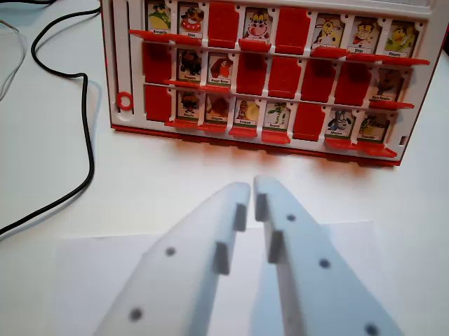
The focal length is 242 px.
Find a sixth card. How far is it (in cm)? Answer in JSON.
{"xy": [328, 32], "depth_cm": 21.7}
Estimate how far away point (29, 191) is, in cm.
24.3
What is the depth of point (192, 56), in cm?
24.0
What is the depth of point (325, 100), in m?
0.233
